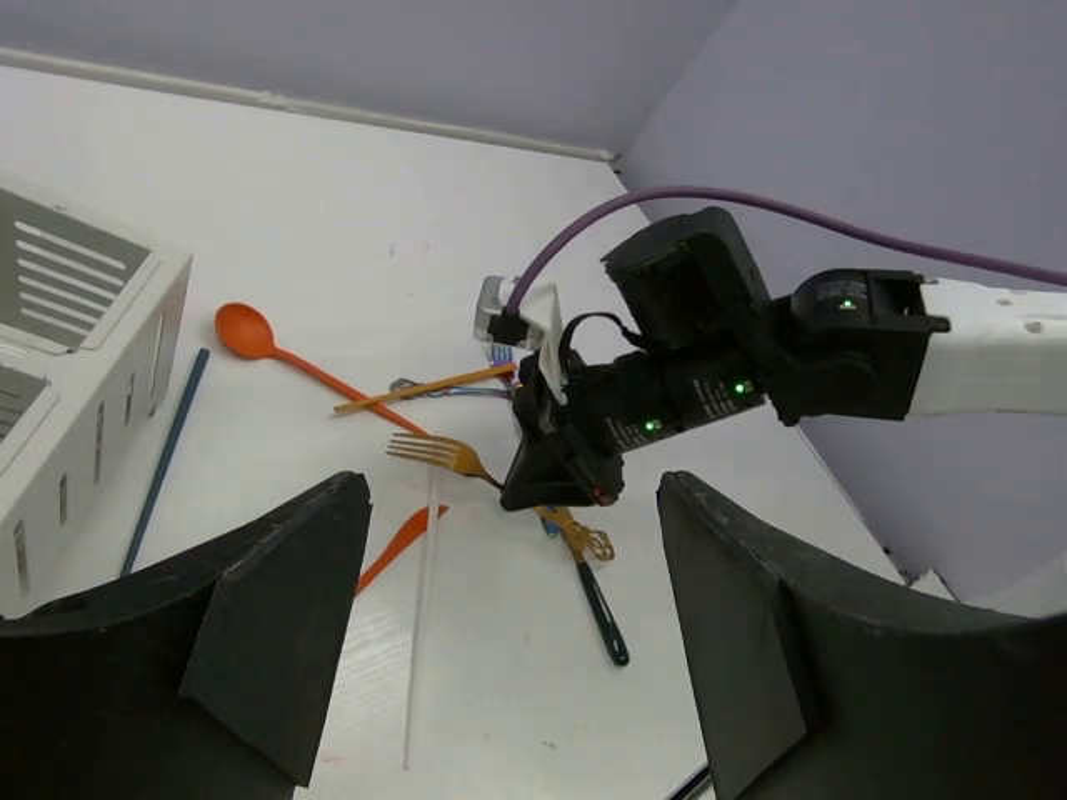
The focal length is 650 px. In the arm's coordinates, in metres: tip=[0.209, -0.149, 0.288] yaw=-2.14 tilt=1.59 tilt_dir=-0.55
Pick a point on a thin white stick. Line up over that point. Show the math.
Thin white stick: at (435, 474)
Spot straight below the gripper: (257, 749)
Gap right in the image ≈ 0.077 m
Gap up in the image ≈ 0.200 m
Image right, in the arm's axes = (cos(yaw), sin(yaw)) = (cos(-2.14), sin(-2.14)) = (-0.539, -0.842)
Image up, in the arm's axes = (-sin(yaw), cos(yaw)) = (0.842, -0.539)
Move = gap right × image right + gap up × image up = 0.077 × (-0.539, -0.842) + 0.200 × (0.842, -0.539) = (0.127, -0.173) m
New position = tip + move = (0.209, -0.149) + (0.127, -0.173) = (0.336, -0.322) m
Length of the move = √(0.127² + (-0.173)²) = 0.215 m
Lined up before moving (within 0.02 m)? 0.215 ≥ 0.02, so no
